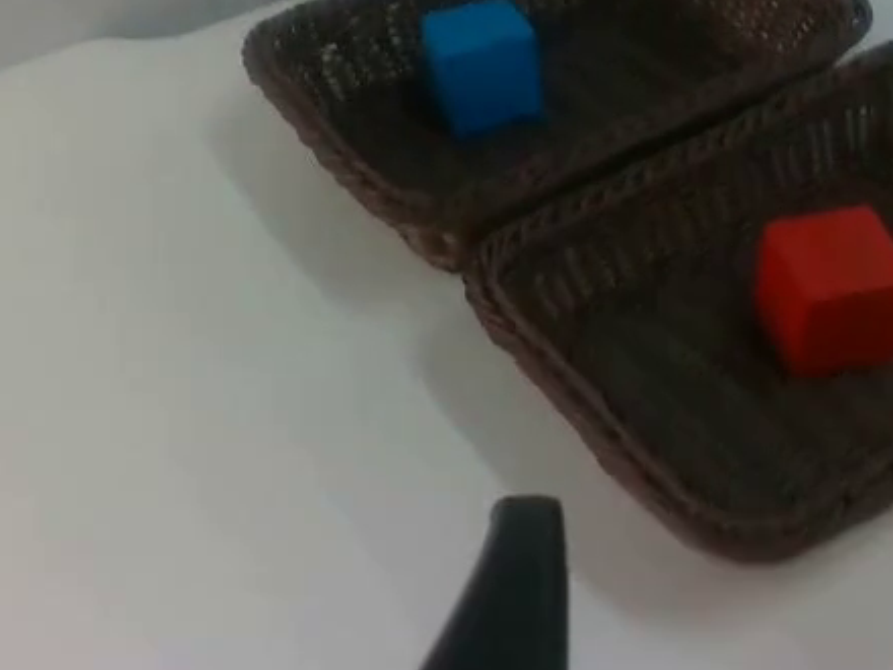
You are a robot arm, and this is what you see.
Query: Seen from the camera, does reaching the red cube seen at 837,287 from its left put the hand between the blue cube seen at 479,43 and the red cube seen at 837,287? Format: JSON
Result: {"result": "yes"}
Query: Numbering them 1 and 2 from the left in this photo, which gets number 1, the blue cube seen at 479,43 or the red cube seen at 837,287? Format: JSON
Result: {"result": "the blue cube"}
